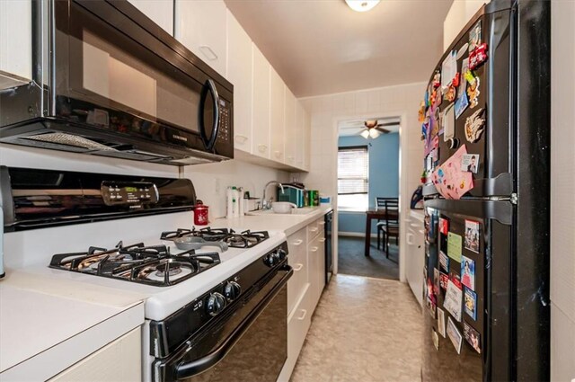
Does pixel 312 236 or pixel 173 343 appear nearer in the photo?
pixel 173 343

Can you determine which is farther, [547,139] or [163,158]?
[163,158]

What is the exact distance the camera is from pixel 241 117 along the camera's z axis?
1.48m

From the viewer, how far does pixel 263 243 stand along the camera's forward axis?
101 cm

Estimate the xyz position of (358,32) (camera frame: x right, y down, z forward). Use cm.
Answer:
(55, -124, 195)

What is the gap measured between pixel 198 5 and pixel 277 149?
1.14 meters

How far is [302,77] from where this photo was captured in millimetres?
2754

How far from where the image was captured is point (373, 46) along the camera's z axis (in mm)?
2145

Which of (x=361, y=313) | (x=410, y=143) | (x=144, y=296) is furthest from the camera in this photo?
(x=410, y=143)

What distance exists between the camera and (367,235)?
4.04 m

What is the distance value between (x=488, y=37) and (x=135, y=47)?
1.04 meters

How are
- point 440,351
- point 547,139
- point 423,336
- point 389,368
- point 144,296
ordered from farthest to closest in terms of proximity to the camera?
point 389,368 → point 423,336 → point 440,351 → point 547,139 → point 144,296

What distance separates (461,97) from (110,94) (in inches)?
42.3

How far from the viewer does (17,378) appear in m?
0.31

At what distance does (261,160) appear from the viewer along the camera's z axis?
2053mm

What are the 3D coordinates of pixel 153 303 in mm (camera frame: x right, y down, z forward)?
(-265, 222, 491)

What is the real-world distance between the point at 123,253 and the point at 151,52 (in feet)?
2.08

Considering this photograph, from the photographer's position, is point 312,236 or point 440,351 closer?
point 440,351

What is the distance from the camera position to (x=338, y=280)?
2.97 m

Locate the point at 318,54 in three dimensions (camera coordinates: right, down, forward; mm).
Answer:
(283, -1246, 2270)

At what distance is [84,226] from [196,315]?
0.61 m

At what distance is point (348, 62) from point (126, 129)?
2.28 metres

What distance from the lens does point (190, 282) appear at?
580mm
